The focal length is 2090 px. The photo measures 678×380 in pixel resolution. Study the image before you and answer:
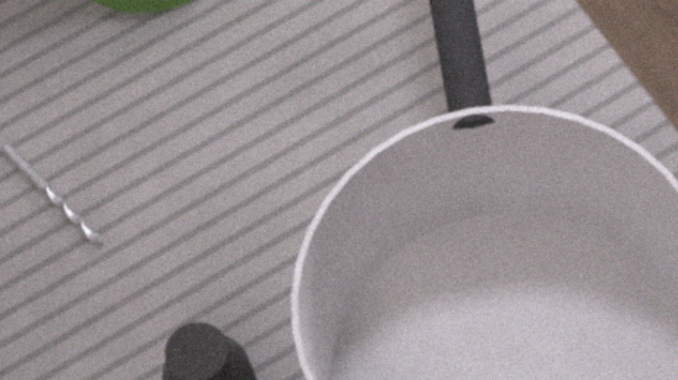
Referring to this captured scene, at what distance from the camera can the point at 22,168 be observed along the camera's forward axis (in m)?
1.144

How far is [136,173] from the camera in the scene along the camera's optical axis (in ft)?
3.745

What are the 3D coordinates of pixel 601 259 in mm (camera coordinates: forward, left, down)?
(1087, -137, 36)

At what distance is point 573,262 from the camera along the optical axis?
1088mm

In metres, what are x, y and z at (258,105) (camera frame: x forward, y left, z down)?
(1.152, 0.044, -0.046)

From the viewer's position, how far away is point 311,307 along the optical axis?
1.011 metres

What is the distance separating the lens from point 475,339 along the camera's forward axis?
107.5 centimetres

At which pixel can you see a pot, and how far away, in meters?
(504, 303), 1.082 meters

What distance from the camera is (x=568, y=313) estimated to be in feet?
3.530

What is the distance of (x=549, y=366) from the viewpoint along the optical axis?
3.493 feet

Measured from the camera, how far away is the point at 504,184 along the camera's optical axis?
1.075 meters
